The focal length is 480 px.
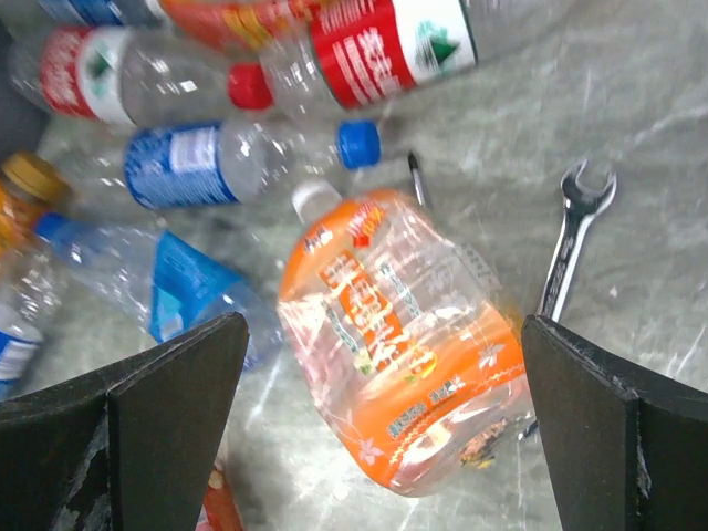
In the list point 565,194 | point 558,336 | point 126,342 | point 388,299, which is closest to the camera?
point 558,336

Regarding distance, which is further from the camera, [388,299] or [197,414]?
[388,299]

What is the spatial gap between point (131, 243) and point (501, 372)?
0.29 meters

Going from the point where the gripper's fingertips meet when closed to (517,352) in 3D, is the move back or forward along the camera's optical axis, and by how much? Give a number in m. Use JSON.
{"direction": "forward", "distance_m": 0.050}

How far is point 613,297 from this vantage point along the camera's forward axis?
0.27m

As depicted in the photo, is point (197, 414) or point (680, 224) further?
point (680, 224)

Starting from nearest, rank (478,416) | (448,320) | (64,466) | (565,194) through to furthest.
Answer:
1. (64,466)
2. (478,416)
3. (448,320)
4. (565,194)

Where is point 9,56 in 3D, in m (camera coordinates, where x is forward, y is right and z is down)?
(0.413, -0.276, -0.168)

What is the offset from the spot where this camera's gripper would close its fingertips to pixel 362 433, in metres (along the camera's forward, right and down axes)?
(0.070, -0.005, 0.058)

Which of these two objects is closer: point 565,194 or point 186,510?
point 186,510

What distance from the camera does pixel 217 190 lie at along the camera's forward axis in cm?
32.5

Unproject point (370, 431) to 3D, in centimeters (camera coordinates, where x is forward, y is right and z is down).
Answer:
(21.6, 0.8, 7.5)

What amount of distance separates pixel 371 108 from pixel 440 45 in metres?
0.08

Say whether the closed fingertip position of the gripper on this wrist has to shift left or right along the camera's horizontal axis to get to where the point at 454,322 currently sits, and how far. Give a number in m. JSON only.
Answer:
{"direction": "right", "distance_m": 0.037}

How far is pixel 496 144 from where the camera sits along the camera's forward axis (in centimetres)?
30.6

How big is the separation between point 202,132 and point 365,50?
0.395ft

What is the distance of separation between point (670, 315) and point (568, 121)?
0.438 feet

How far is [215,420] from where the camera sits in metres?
0.13

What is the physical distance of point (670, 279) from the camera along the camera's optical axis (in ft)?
0.86

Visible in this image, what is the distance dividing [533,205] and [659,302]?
9.3 centimetres

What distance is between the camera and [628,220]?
27.2 centimetres

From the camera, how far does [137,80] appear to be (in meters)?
0.36

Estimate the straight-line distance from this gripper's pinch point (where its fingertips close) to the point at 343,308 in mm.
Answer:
108

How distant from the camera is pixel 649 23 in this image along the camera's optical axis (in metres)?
0.28

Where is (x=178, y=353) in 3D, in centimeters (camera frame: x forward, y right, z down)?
(11.1, -3.9, 2.0)

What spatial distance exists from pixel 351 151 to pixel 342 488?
0.726 ft

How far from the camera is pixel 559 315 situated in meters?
0.28
